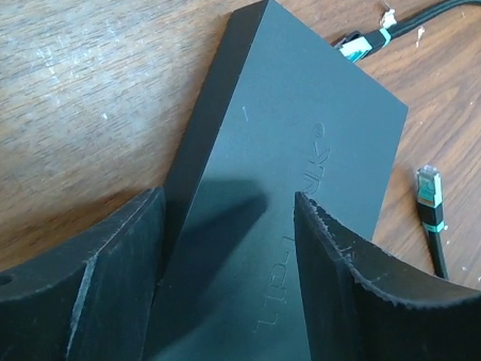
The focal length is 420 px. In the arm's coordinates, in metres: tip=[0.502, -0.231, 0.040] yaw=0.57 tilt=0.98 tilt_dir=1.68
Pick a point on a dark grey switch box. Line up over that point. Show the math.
Dark grey switch box: pixel (288, 119)
Where the gripper would land: (228, 199)
Offset right in the picture ≈ 0.026 m
Offset up in the picture ≈ 0.029 m
Picture right, in the arm's axes = (cos(yaw), sin(yaw)) = (cos(0.57), sin(0.57)) = (0.842, 0.540)
Picture up, in the arm's axes = (-sin(yaw), cos(yaw)) = (-0.540, 0.842)
Move = offset right × picture right + offset up × picture up = 0.026 × (0.842, 0.540) + 0.029 × (-0.540, 0.842) = (0.006, 0.038) m
New position = tip + move = (0.502, -0.231) + (0.006, 0.038) = (0.508, -0.193) m
Length of the move = √(0.006² + 0.038²) = 0.038 m
Lined up already (within 0.02 m)? 0.038 ≥ 0.02, so no
